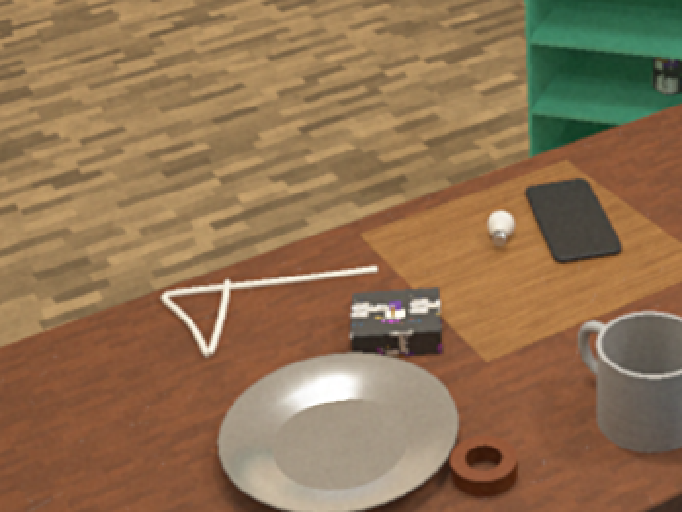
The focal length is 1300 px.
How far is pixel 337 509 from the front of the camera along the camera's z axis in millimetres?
1051

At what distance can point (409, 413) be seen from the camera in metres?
1.159

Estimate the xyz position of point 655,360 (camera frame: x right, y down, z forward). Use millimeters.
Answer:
(280, 93, 1143)

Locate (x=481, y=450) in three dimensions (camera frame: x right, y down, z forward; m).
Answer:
(0.120, 0.166, 1.099)

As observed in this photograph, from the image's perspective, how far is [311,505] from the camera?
3.487ft

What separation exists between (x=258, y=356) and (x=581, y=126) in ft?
4.914

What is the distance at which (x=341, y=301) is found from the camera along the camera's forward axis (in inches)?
52.22

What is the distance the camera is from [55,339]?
1.328 meters

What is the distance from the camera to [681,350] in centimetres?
112.1

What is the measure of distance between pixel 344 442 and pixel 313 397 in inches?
2.72

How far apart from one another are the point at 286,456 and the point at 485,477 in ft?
0.598

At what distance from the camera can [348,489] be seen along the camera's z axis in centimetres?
109.0

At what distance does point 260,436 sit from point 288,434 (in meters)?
0.024

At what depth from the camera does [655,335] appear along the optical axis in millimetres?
1128

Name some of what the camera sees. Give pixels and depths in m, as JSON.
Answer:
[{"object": "plate", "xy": [339, 432], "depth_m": 1.153}, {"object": "box", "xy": [397, 323], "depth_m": 1.236}, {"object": "phone", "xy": [573, 221], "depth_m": 1.387}]
